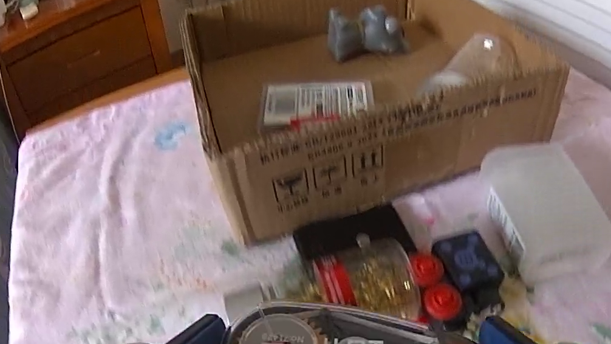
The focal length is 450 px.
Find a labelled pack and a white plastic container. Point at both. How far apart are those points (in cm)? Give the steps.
Labelled pack: pixel (316, 101), depth ≈ 33.8 cm
White plastic container: pixel (548, 209), depth ≈ 25.2 cm
Offset in the image plane ≈ 16.7 cm
Depth offset = 33.8 - 25.2 = 8.6 cm
Total distance = sqrt(offset in the image plane^2 + depth offset^2) = sqrt(16.7^2 + 8.6^2) = 18.8 cm
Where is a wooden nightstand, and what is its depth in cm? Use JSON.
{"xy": [73, 44], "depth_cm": 88.9}
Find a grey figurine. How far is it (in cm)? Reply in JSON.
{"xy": [367, 33], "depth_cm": 39.7}
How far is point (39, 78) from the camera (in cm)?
87.6
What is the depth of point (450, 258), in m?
0.24
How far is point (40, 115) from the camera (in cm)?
93.4
